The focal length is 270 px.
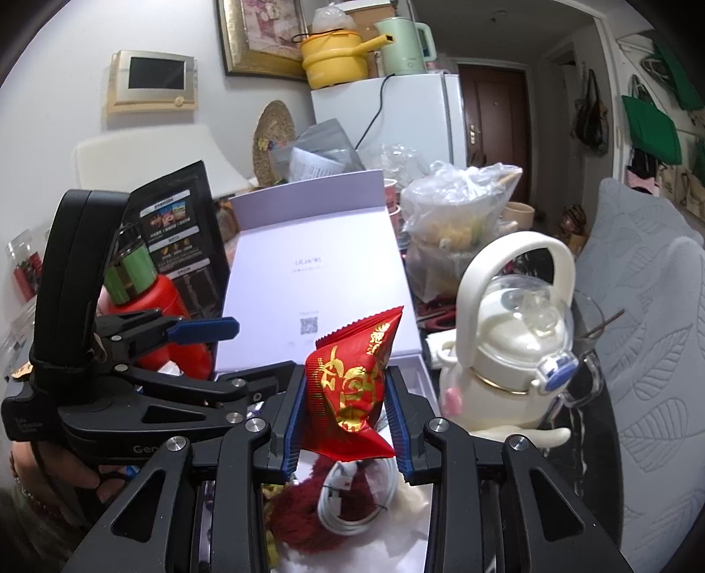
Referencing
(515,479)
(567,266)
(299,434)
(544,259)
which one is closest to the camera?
(515,479)

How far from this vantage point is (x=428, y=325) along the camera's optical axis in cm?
36.0

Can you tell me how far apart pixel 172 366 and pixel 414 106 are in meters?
0.910

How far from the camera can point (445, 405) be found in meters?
0.176

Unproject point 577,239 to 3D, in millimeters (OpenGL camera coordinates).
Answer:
(1659, 439, -1393)

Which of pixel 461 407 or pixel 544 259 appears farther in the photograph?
pixel 544 259

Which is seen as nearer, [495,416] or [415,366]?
[495,416]

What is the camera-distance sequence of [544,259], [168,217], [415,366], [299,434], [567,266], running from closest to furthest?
[299,434]
[567,266]
[415,366]
[168,217]
[544,259]

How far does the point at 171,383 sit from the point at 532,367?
183 mm

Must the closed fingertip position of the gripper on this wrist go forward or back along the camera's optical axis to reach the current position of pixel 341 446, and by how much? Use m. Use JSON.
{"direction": "back", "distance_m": 0.030}

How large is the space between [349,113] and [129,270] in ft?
2.733

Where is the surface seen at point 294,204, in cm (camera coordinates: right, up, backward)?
(-7.5, 13.7, -36.4)

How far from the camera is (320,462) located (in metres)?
0.187

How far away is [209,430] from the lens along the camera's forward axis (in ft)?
0.278

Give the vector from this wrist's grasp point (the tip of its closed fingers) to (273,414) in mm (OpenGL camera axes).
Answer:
(-26, -2, 44)

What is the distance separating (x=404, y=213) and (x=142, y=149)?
51.5cm

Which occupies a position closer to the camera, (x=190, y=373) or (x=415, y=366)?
(x=415, y=366)

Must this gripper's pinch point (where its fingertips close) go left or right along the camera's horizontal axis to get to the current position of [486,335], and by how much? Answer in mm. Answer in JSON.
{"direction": "right", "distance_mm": 79}

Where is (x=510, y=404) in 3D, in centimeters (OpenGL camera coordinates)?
(10.2, -6.4, -13.8)

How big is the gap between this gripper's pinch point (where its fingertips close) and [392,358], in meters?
0.138

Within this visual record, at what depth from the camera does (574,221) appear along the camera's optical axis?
1523 mm

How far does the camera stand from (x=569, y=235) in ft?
4.988

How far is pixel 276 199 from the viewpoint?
0.358 metres

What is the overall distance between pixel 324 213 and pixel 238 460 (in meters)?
0.357

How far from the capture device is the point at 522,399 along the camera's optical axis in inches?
5.25

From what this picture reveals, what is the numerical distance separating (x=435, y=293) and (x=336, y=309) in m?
0.186

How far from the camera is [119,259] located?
8.41 inches
